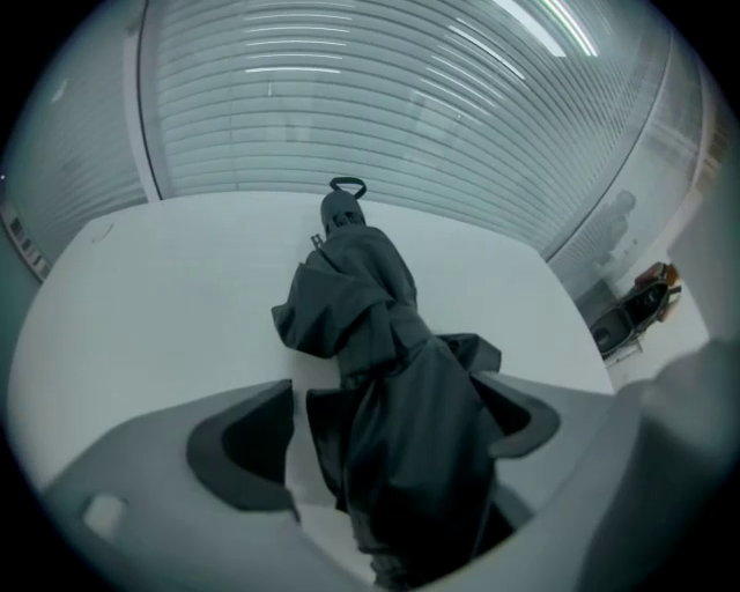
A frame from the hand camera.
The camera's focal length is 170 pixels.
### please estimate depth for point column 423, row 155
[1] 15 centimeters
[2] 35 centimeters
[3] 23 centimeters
2

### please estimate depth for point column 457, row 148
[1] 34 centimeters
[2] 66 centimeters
1

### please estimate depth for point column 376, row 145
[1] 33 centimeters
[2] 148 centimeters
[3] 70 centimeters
1

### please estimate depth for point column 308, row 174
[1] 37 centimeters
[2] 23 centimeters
1

